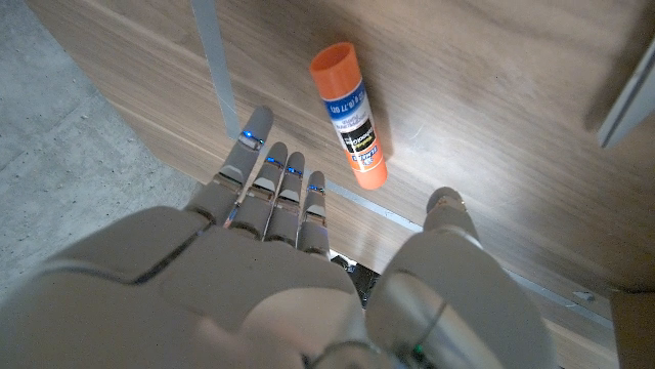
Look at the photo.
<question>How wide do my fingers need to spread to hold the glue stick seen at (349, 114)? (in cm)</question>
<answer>2.5 centimeters</answer>
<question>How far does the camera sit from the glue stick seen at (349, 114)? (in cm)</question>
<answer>13.7 centimeters</answer>
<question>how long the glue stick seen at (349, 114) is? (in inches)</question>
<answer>4.0 inches</answer>
